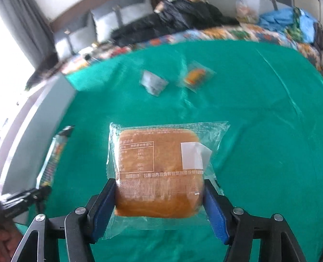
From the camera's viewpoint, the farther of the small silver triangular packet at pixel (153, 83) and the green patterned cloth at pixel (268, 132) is the small silver triangular packet.
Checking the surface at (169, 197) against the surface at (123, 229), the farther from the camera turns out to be the surface at (123, 229).
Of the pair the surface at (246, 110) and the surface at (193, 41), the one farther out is the surface at (193, 41).
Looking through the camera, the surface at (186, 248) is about 142 millimetres away.
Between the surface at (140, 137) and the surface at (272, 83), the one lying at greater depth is the surface at (272, 83).
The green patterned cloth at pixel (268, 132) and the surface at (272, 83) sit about 151 millimetres from each other.
